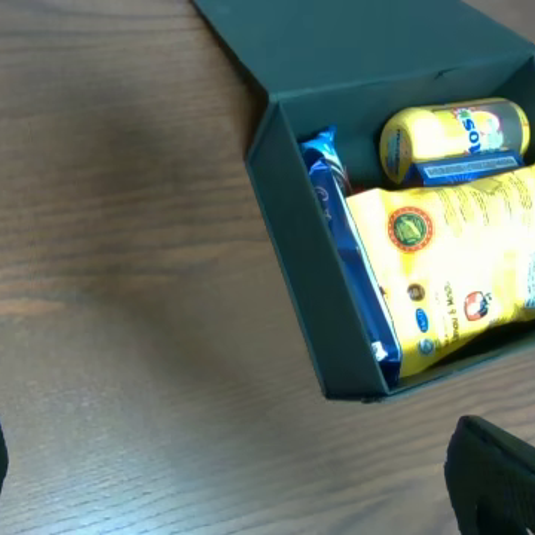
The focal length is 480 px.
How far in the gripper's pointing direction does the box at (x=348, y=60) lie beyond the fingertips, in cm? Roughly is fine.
27 centimetres.

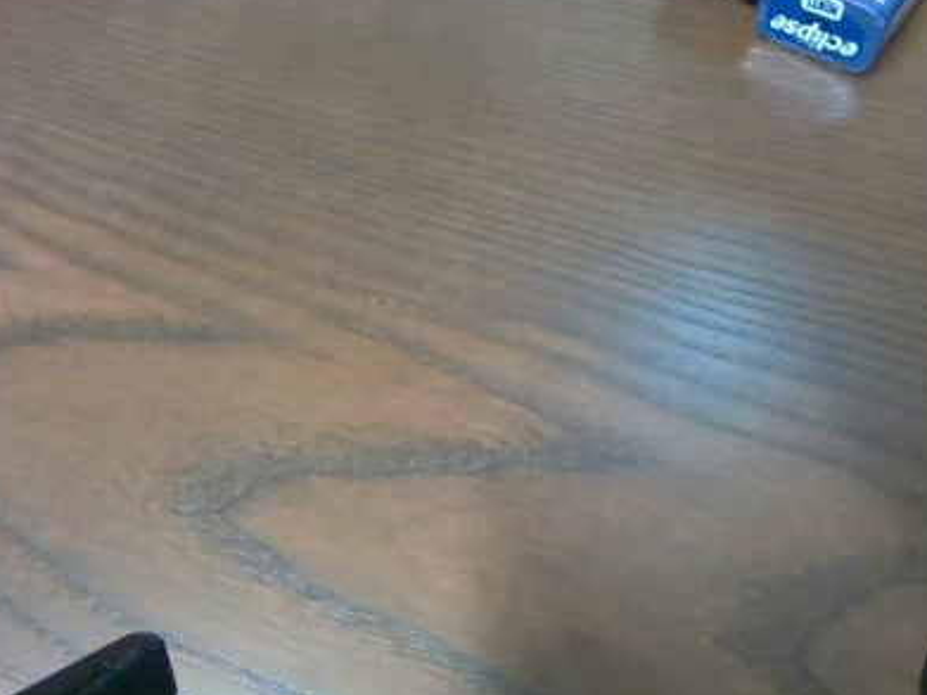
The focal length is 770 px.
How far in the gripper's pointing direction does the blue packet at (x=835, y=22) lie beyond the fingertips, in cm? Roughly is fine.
19 centimetres.

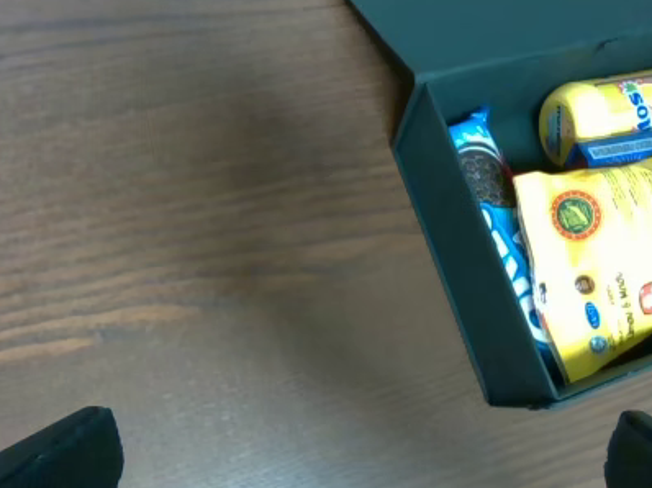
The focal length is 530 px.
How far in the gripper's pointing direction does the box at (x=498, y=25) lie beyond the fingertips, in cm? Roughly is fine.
28 centimetres.

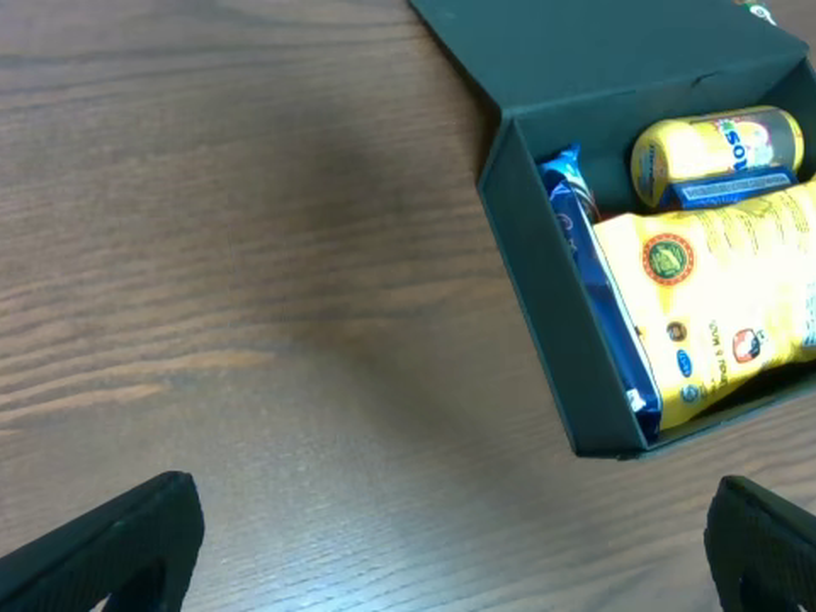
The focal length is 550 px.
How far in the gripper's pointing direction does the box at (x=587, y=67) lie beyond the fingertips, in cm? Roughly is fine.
27 centimetres.

